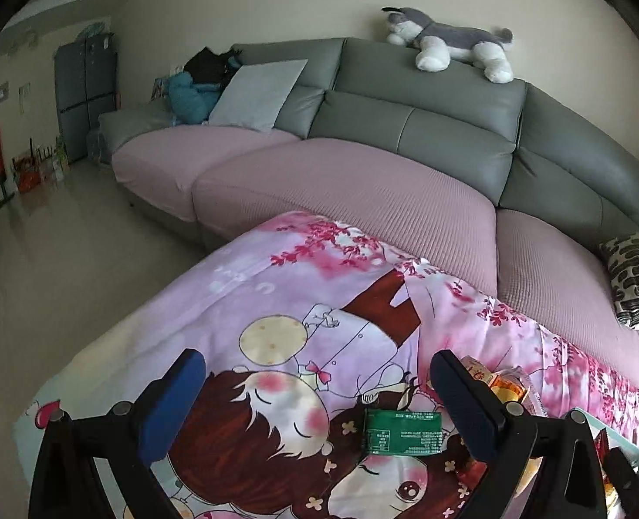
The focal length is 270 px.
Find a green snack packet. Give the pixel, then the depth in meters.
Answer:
(402, 431), 0.181 meters

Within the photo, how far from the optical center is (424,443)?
0.566 feet

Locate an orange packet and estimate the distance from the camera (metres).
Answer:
(507, 385), 0.187 metres

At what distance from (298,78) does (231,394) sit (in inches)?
48.53

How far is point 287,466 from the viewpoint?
0.550ft

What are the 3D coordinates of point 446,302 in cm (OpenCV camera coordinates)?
(16.9, 5.5, 32.5)

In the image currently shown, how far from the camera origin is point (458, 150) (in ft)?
2.529

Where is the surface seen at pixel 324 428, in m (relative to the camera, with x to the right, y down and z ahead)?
(0.005, 0.147, 0.199)

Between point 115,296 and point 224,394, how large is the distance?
39.59 inches

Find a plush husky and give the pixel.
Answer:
(448,42)

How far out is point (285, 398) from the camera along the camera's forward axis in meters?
0.213

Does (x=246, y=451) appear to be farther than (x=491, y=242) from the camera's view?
No

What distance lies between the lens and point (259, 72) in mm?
1008

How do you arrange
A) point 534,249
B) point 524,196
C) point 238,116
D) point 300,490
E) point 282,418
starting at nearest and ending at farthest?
1. point 300,490
2. point 282,418
3. point 534,249
4. point 524,196
5. point 238,116

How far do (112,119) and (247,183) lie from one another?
43.80 inches

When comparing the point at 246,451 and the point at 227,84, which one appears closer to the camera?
the point at 246,451

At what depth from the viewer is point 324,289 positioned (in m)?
0.318

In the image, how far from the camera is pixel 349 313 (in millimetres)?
289

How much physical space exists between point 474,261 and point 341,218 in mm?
266

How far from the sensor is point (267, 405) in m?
0.205
